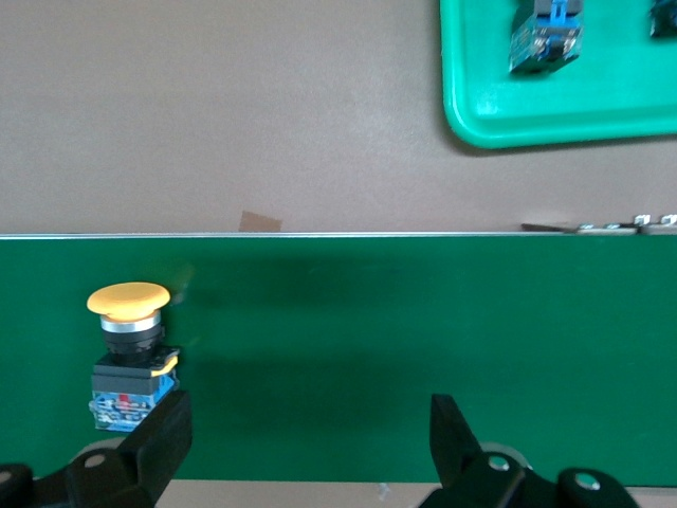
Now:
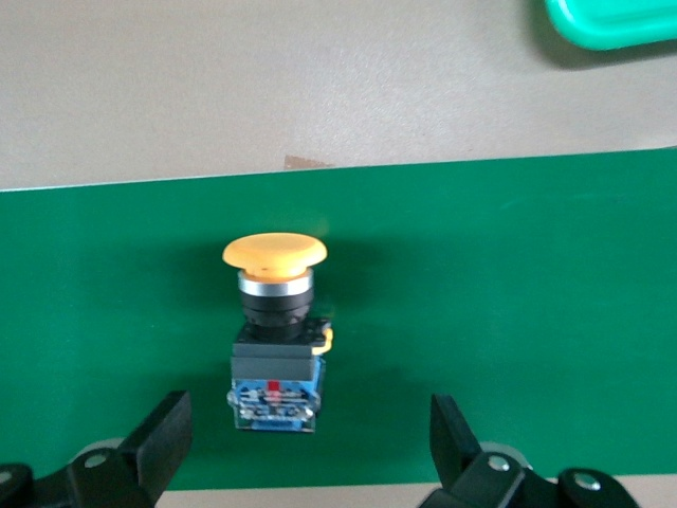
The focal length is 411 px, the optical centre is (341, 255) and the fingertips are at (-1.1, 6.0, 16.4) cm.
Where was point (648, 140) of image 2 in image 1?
[533, 214]
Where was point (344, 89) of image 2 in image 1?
[291, 161]
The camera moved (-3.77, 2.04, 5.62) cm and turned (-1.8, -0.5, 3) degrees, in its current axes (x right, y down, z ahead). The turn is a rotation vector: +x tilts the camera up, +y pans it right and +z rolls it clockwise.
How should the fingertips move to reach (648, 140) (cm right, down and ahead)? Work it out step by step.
In image 1: (533, 214)
Lens distortion: small
Without the rotation = (533, 214) rotated by (1.8, 0.5, -3) degrees = (535, 191)
Disparity in x = 535 − 648 = -113 px
Pixels from centre = 535 − 341 = 194 px
Depth = (focal length × move right − pixels from centre × move ahead) ÷ disparity = (411 × (-3.77) − 194 × 5.62) ÷ (-113) = (-1549.47 − 1090.28) ÷ (-113) = -2639.75 ÷ (-113) = 23.4 cm
Right of the camera ≈ 17.8 cm
Down from the camera ≈ -6.7 cm
Offset = (right, down, depth) − fingertips = (17.8, -6.7, 23.4) − (-1.1, 6.0, 16.4) = (18.9, -12.7, 7.0) cm
If I closed now, would that point be between the fingertips? no
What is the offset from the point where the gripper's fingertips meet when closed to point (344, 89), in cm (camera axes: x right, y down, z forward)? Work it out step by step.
In image 1: (291, 161)
Lens distortion: small
Without the rotation = (291, 161) rotated by (1.8, 0.5, -3) degrees = (289, 150)
Disparity in y = 150 − 89 = 61 px
Pixels from centre = 150 − 255 = -105 px
Depth = (focal length × move down − pixels from centre × move ahead) ÷ disparity = (411 × 2.04 − (-105) × 5.62) ÷ 61 = (838.44 − (-590.1)) ÷ 61 = 1428.54 ÷ 61 = 23.4 cm
Right of the camera = (x − centre x) × depth ÷ focal length = (344 − 341) × 23.4 ÷ 411 = 0.2 cm
Down from the camera = (y − centre y) × depth ÷ focal length = (89 − 255) × 23.4 ÷ 411 = -9.5 cm
Offset = (right, down, depth) − fingertips = (0.2, -9.5, 23.4) − (-1.1, 6.0, 16.4) = (1.3, -15.5, 7.0) cm
If I closed now, would that point be between the fingertips? no
